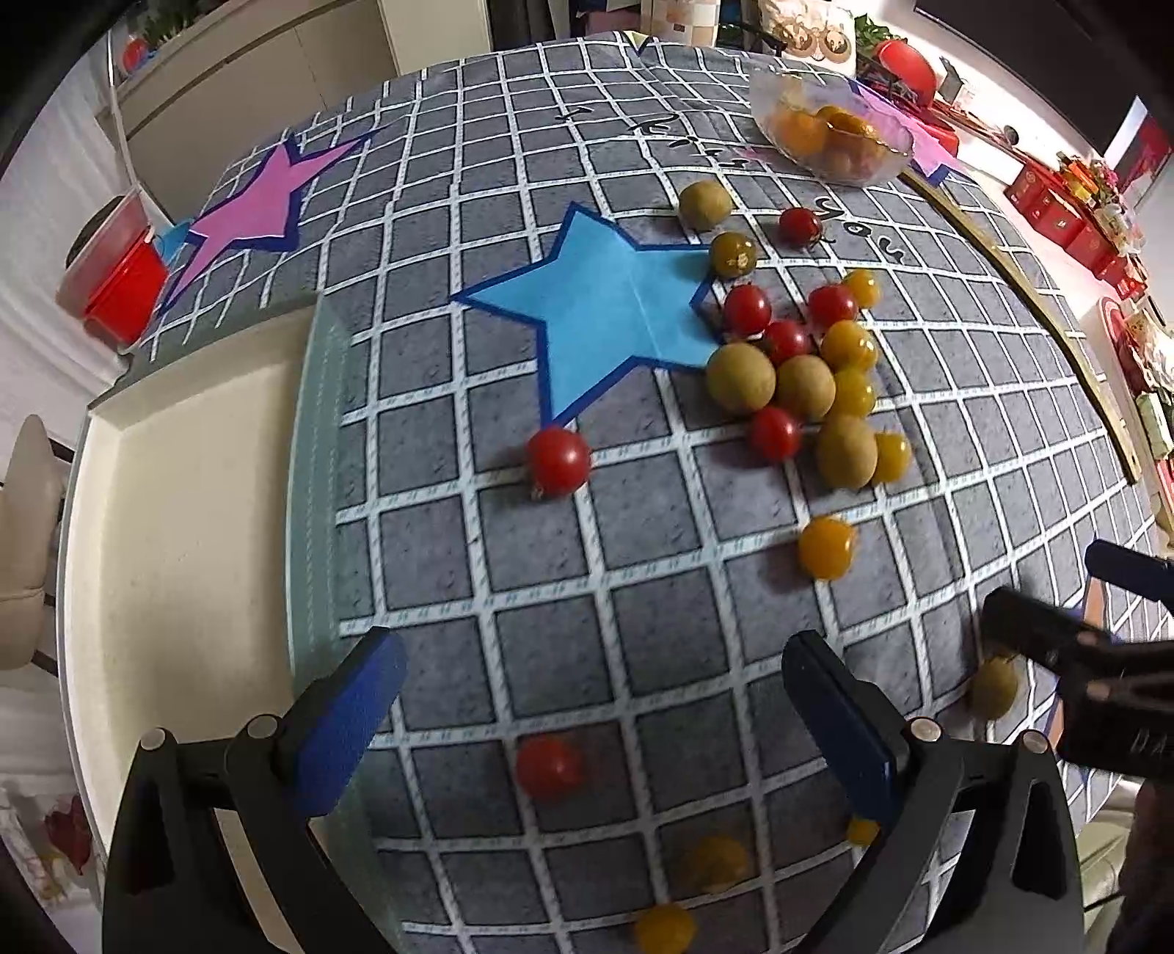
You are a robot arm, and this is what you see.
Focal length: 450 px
How wide is the single red tomato seen at [559, 459], for grasping purposes? (in centimeters)
Answer: 2.1
Out of the blue star seen at [608, 309] and the single red tomato seen at [559, 459], which one is the farther away?
Answer: blue star
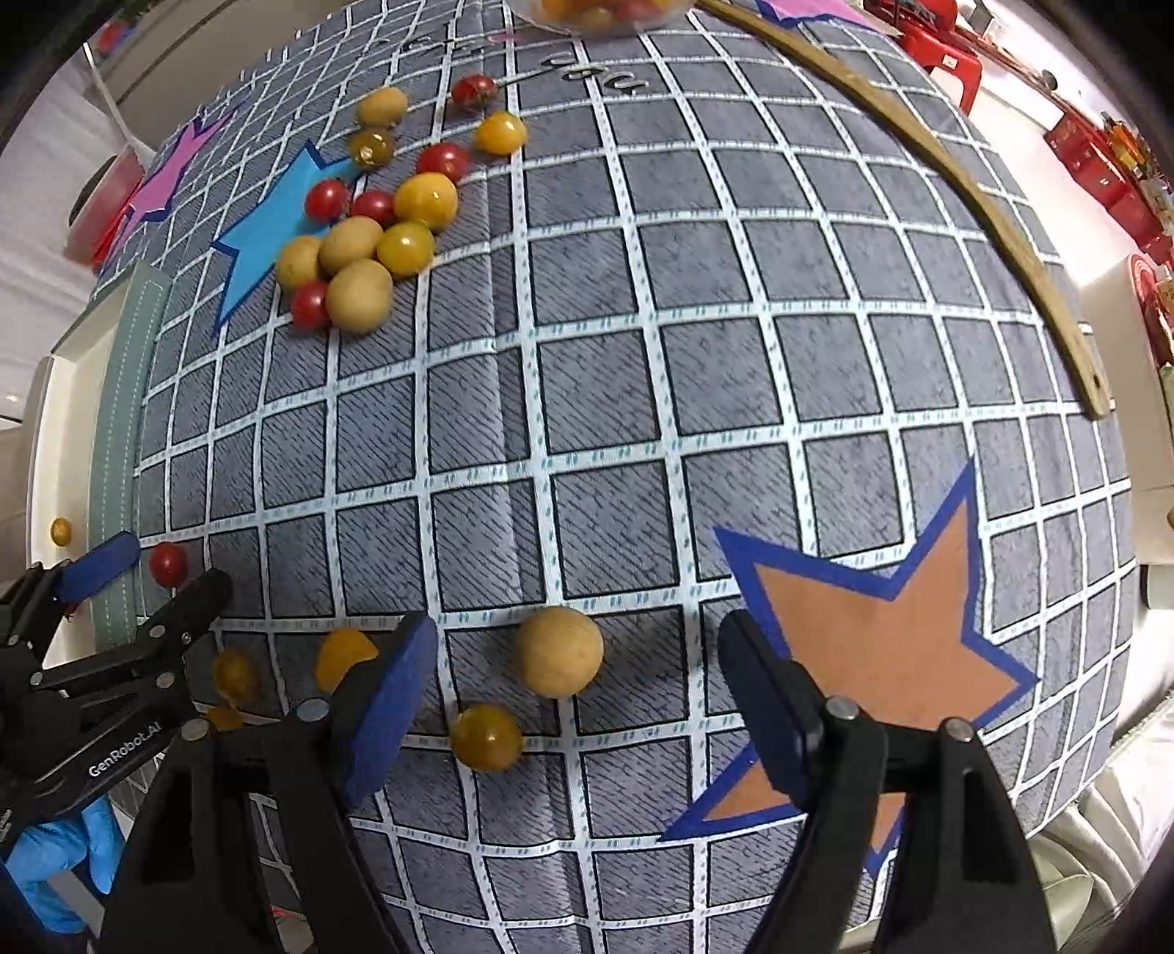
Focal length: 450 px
How wide is the round tan fruit seen at [560, 650], for grasping purposes? (in centimeters)
Answer: 2.4
Out of the blue star seen at [272, 221] and the round tan fruit seen at [560, 650], which one is the farther away?
Answer: blue star
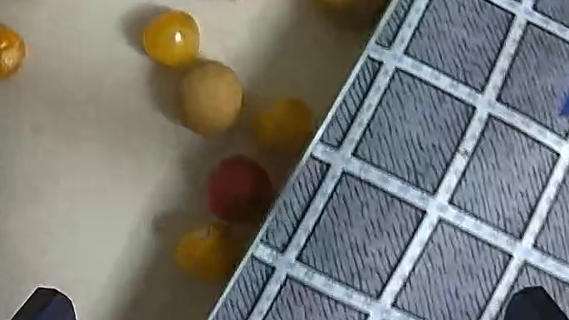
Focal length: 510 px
How wide is the red tomato seen at [238, 186], for grasping purposes? (in centimeters)
Answer: 2.2
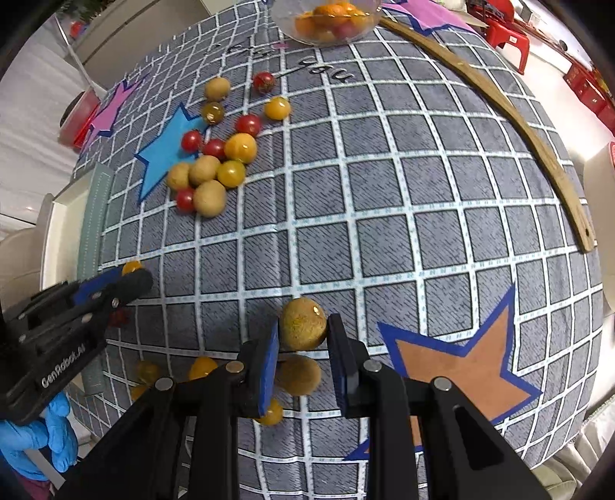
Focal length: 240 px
How wide is the longan seen at [302, 323], for grasping purposes? (in centimeters)
Answer: 2.3
